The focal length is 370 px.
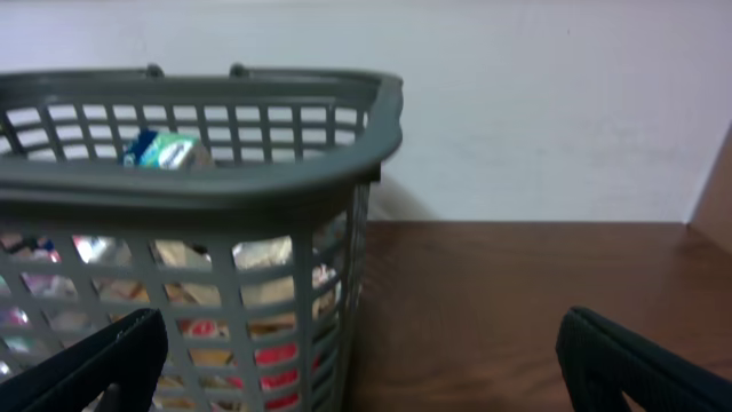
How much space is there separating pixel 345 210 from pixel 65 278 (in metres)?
0.14

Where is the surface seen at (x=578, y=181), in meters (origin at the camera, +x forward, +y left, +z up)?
(0.628, -0.367, 0.039)

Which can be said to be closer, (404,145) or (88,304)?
(88,304)

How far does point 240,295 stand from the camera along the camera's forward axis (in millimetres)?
170

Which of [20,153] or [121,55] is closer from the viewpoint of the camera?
[20,153]

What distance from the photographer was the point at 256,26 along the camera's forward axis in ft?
1.77

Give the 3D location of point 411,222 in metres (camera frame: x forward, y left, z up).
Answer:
(0.663, -0.086, -0.032)

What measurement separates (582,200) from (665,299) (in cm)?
21.3

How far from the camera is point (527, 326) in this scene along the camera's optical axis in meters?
0.44

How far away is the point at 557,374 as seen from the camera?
0.38m

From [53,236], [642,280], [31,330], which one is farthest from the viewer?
[642,280]

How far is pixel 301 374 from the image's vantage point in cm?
21.1

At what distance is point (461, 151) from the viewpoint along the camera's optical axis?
2.008 ft

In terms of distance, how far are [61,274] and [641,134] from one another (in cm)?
73.3

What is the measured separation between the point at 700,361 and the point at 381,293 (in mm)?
351

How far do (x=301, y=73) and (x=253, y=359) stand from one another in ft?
0.91

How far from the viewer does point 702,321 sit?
44.1 centimetres

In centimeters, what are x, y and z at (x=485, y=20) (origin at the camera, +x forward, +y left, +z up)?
(52.6, -17.5, 26.3)

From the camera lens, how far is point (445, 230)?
638 mm

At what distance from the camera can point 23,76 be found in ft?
1.30

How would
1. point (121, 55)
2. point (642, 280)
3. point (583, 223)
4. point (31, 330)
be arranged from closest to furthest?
1. point (31, 330)
2. point (642, 280)
3. point (121, 55)
4. point (583, 223)

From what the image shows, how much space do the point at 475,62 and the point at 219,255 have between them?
1.676ft

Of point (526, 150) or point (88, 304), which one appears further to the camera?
point (526, 150)
